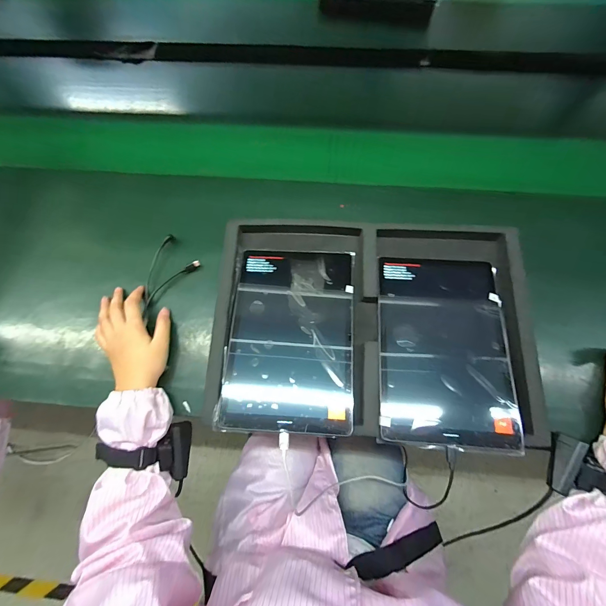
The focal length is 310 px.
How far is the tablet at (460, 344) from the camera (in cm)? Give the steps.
Edges: (450, 260), (450, 446)
Real size ≈ 24.9 cm
Size in the image = 446 - 260 = 186 px
Distance = focal length · real size / size in the image = 310 · 24.9 / 186 = 41.5 cm
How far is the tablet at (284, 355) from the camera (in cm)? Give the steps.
Edges: (285, 252), (285, 431)
Real size ≈ 24.6 cm
Size in the image = 431 - 252 = 179 px
Distance = focal length · real size / size in the image = 310 · 24.6 / 179 = 42.6 cm
